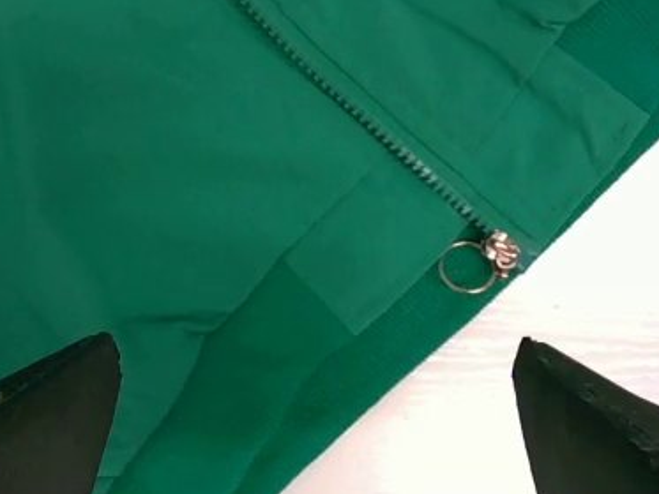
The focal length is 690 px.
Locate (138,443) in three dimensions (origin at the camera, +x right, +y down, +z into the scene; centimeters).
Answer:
(-6.9, 7.1, 25.0)

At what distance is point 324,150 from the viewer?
0.803ft

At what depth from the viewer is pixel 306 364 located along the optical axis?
25.4 cm

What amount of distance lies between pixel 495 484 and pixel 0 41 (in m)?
0.24

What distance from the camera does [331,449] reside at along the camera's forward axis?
264mm

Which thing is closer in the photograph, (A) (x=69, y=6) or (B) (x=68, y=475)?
(B) (x=68, y=475)

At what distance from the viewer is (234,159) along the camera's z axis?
0.24 m

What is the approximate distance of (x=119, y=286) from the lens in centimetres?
24.9

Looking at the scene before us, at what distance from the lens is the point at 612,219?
0.851ft

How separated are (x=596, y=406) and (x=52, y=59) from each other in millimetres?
214

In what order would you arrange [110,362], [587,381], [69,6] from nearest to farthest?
[587,381] < [110,362] < [69,6]

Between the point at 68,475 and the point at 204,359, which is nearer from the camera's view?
the point at 68,475

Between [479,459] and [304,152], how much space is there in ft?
0.45

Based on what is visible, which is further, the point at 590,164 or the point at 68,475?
the point at 590,164

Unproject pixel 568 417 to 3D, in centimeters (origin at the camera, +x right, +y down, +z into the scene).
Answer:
(3.9, 2.8, 11.1)

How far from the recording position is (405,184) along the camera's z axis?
0.25 metres

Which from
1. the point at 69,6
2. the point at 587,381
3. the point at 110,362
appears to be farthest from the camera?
the point at 69,6

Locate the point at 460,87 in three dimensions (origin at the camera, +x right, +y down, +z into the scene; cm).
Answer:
(4.6, -5.6, 24.3)

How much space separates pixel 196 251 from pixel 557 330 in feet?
0.46

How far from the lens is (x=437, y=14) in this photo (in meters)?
0.24

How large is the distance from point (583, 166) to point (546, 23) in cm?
5.2

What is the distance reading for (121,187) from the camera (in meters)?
0.25

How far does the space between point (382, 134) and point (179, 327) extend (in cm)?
10.0
